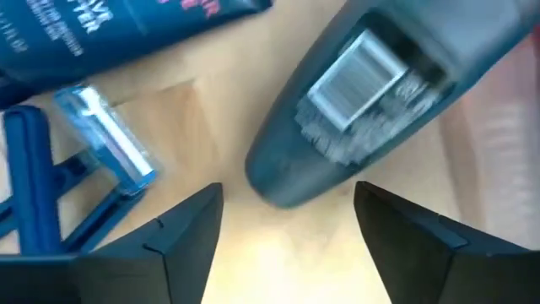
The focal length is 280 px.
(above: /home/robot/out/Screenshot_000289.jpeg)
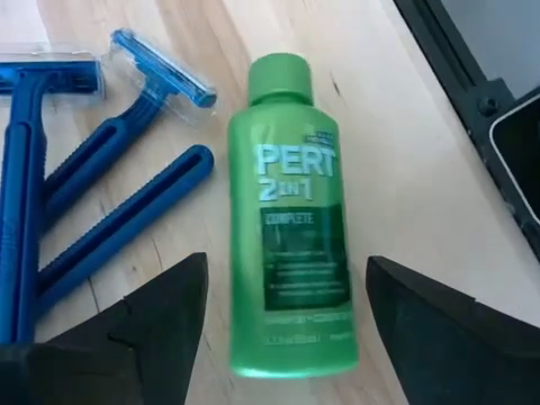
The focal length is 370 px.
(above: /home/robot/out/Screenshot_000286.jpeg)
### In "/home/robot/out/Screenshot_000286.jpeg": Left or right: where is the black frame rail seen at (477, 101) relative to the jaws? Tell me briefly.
Right for the black frame rail seen at (477, 101).

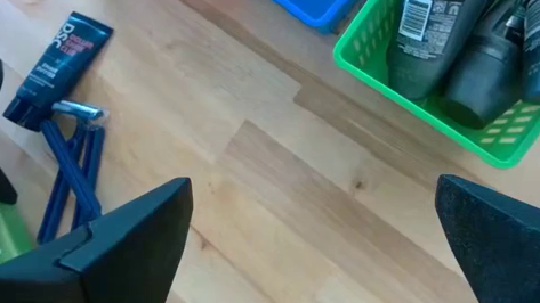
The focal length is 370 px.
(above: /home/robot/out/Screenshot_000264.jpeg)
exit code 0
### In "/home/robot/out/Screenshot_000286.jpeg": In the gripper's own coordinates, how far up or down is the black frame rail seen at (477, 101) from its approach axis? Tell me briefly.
Approximately 45 millimetres up.

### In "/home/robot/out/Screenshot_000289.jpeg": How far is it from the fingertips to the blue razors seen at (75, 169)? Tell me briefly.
84 millimetres.

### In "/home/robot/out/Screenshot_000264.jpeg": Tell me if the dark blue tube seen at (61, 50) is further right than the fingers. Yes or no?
no

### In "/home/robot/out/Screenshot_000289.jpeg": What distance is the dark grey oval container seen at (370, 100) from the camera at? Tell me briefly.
About 75 millimetres from the camera.

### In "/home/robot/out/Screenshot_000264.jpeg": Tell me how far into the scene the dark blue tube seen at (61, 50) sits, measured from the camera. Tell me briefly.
300 millimetres from the camera.

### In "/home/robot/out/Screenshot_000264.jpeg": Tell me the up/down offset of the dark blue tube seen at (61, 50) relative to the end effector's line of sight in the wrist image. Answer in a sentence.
The dark blue tube seen at (61, 50) is 15 millimetres up.

